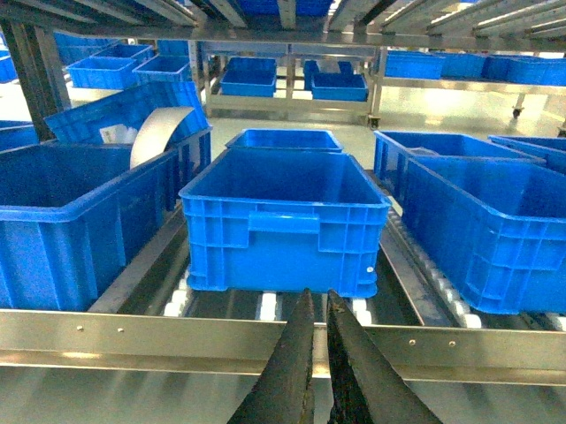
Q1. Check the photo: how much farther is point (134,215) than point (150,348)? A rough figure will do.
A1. 16 centimetres

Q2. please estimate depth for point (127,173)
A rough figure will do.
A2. 63 centimetres

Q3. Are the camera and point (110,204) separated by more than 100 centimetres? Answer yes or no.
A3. no

